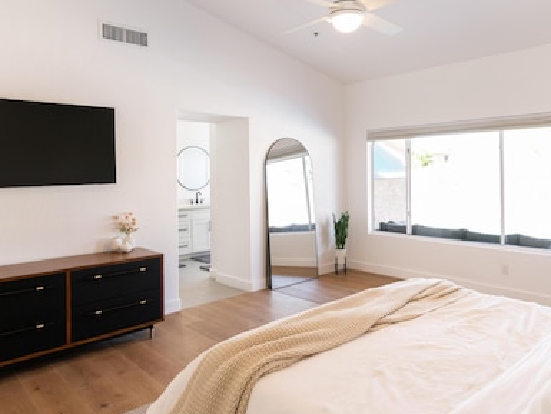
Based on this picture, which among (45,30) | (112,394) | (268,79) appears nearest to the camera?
(112,394)

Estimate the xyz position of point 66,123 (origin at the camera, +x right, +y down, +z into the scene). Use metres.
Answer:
(-1.78, -0.72, 3.71)

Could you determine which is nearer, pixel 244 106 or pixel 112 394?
pixel 112 394

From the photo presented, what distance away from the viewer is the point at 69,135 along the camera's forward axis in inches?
147

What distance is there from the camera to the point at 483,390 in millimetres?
1489

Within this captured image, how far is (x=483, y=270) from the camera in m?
4.96

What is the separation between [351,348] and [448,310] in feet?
2.67

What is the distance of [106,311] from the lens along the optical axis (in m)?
3.70

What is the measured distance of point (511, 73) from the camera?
4480 mm

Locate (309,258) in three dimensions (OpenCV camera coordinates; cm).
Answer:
(49, 69, 598)

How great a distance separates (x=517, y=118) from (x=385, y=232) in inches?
91.0

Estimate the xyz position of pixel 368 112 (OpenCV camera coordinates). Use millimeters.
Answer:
(1347, -1365, 5992)

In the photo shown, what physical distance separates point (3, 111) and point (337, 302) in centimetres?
293

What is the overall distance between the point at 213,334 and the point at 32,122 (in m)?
2.38

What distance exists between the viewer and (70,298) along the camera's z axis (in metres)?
3.51

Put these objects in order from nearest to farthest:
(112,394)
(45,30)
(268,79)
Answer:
(112,394) → (45,30) → (268,79)

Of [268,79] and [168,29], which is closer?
[168,29]

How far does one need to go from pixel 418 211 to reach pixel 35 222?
14.6 feet

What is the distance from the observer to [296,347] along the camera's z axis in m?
1.91

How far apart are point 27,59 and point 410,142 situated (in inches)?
177

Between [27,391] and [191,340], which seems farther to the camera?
[191,340]

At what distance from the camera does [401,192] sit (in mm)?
5903

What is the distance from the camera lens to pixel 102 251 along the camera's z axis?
13.5 ft
